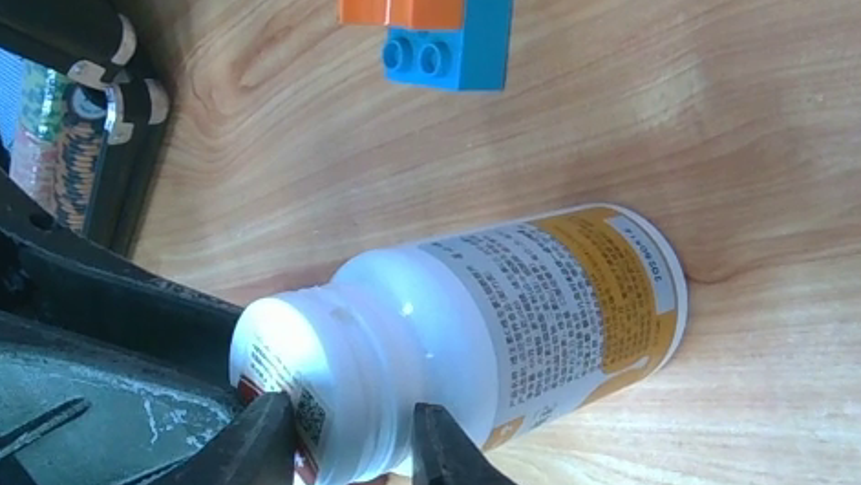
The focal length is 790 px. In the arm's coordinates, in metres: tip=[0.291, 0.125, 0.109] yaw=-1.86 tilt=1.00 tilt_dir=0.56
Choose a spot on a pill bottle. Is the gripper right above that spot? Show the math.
Pill bottle: pixel (507, 321)
Spot straight below the gripper: (644, 315)
Gap right in the picture ≈ 0.009 m (measured in the arm's xy plane; from this camera angle, the point appears left of the landing spot)
Gap up in the picture ≈ 0.014 m
Picture right, in the arm's axes = (cos(yaw), sin(yaw)) = (cos(-1.86), sin(-1.86)) = (-0.285, -0.958)
Picture up, in the arm's axes = (-sin(yaw), cos(yaw)) = (0.958, -0.285)
Move = gap right × picture right + gap up × picture up = 0.009 × (-0.285, -0.958) + 0.014 × (0.958, -0.285) = (0.011, -0.013) m
Target = tip + move = (0.291, 0.125) + (0.011, -0.013) = (0.302, 0.112) m
Distance to move = √(0.011² + (-0.013)²) = 0.017 m
Lined up (within 0.02 m)? 0.017 < 0.02, so yes
